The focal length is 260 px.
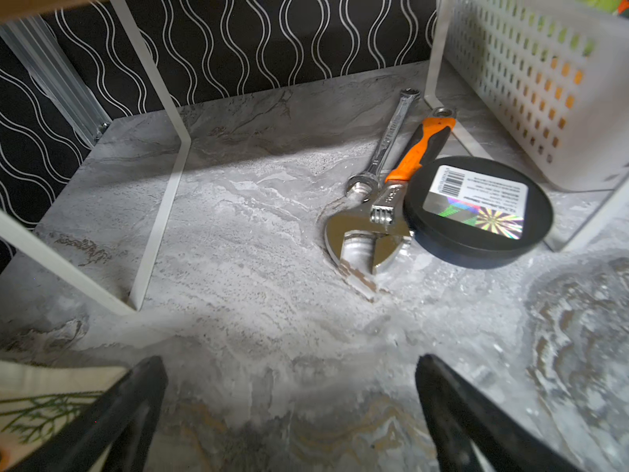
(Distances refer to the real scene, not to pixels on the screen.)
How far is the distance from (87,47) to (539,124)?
519 mm

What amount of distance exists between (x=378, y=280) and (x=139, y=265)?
0.590 feet

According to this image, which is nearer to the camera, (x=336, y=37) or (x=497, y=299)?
(x=497, y=299)

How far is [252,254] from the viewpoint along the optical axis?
0.641 feet

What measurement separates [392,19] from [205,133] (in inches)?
11.50

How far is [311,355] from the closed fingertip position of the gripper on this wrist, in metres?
0.059

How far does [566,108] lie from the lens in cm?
17.1

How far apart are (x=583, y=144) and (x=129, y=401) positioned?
0.254 metres

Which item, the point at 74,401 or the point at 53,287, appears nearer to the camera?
the point at 74,401

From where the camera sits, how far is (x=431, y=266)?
179mm

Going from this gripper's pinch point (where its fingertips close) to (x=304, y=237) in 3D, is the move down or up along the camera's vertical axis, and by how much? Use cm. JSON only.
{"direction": "up", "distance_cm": 4.5}

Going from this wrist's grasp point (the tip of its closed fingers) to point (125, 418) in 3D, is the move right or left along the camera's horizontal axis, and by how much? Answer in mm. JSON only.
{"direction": "left", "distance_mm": 41}

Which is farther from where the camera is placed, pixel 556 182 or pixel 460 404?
pixel 556 182

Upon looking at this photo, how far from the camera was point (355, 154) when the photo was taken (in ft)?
0.840

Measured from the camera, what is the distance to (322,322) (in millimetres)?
163

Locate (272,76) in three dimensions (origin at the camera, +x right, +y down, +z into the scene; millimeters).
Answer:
(-65, -229, 388)

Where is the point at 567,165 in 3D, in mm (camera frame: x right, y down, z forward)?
(166, -44, 188)

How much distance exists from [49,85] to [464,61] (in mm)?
525

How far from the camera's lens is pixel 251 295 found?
17.6cm

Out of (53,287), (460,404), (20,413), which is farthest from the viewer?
(53,287)

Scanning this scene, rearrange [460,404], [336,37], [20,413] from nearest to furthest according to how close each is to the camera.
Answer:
[460,404] < [20,413] < [336,37]

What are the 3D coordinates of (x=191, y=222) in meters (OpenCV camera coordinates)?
(-0.108, -0.012, 0.221)

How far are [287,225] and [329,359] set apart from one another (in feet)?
0.321

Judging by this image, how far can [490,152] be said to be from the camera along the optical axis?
0.779 ft

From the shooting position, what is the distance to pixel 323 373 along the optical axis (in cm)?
14.6

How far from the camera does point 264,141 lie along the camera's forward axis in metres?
0.286

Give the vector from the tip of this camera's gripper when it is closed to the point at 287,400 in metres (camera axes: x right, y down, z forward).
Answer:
(-0.005, 0.033, 0.043)
